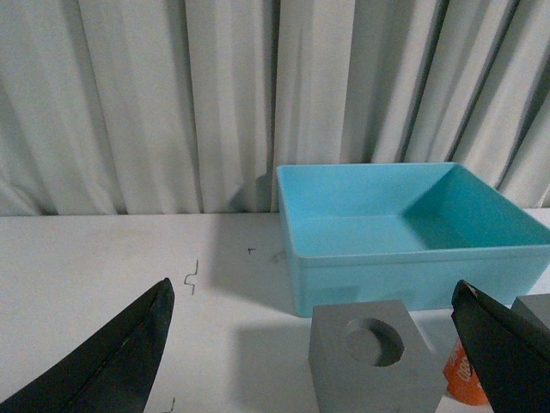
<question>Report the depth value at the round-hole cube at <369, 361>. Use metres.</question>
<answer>Close to 0.291 metres.</answer>
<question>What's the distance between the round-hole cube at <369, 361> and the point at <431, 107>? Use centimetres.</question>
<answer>~42.1 centimetres</answer>
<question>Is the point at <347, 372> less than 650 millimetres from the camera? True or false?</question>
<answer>true</answer>
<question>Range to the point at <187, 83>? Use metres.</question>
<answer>About 0.503 metres from the camera.</answer>
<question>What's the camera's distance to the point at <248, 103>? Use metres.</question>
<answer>About 0.515 metres.</answer>
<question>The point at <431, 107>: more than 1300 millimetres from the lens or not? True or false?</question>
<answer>false</answer>
